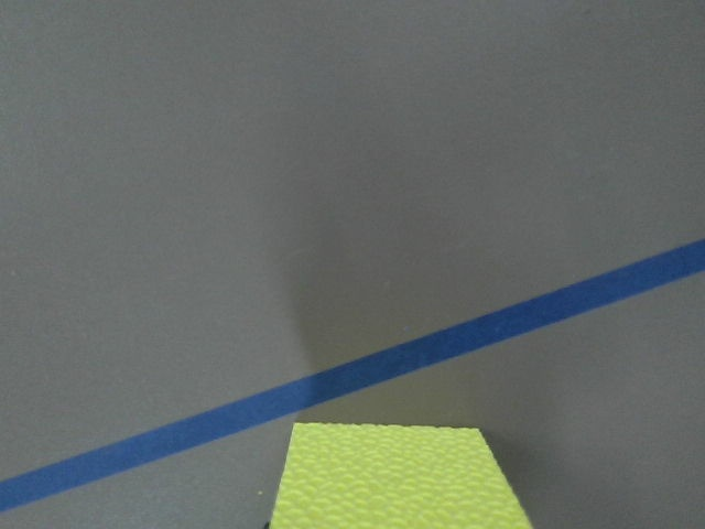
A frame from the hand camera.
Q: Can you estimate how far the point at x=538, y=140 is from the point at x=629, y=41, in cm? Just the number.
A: 4.0
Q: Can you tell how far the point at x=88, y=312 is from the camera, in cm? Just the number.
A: 16.5
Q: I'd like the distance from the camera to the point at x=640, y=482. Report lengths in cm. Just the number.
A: 17.7
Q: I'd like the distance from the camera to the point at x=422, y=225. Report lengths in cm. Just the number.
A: 16.3
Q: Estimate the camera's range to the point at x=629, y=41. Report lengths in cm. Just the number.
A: 15.6
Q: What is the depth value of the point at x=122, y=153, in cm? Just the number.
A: 15.8
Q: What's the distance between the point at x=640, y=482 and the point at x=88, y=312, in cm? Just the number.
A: 19.5
